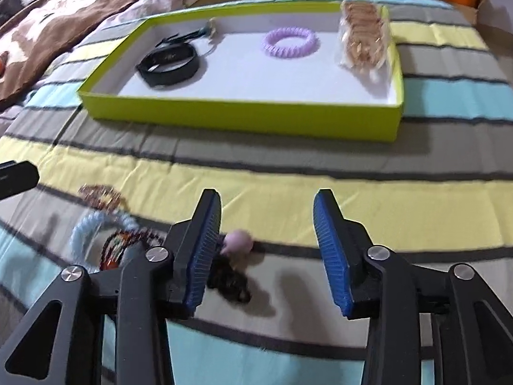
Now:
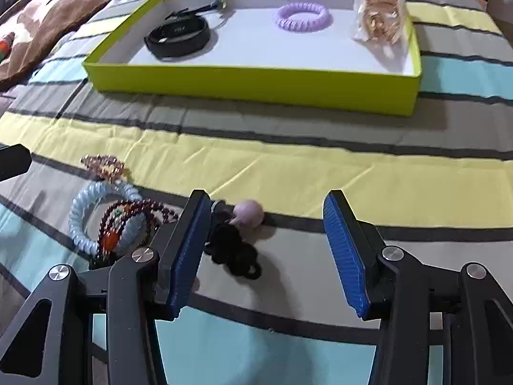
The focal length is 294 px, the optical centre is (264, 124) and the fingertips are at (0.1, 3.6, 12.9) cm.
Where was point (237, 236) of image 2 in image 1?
[228, 264]
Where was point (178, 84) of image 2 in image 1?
[170, 114]
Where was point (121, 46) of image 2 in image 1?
[113, 73]
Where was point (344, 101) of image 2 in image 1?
[329, 131]
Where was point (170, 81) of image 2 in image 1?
[161, 111]
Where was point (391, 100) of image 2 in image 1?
[375, 127]
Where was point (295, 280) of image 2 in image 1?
[283, 303]
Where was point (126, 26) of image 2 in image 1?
[118, 52]
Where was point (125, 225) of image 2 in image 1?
[124, 253]
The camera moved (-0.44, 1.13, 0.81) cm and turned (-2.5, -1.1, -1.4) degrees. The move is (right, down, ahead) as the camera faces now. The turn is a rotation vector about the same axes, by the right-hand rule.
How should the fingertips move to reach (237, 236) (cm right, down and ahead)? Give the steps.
In image 1: (228, 264)
Lens distortion: too large to triangulate
Depth by eye ≈ 12.3 cm
Right of the camera ≈ -1.2 cm
Down from the camera ≈ 4.9 cm
Offset = (right, down, depth) − fingertips = (-1.2, 4.9, 12.3) − (0.1, 3.6, 12.9) = (-1.3, 1.3, -0.6) cm
If I closed now, would that point be between the fingertips? maybe
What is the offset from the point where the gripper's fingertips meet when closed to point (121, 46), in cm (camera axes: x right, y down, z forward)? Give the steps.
In image 1: (113, 73)
Lens distortion: too large to triangulate
Depth by eye ≈ 27.6 cm
Right of the camera ≈ -15.2 cm
Down from the camera ≈ -8.3 cm
Offset = (right, down, depth) − fingertips = (-15.2, -8.3, 27.6) − (0.1, 3.6, 12.9) = (-15.3, -11.9, 14.7) cm
If I closed now, would that point be between the fingertips? no
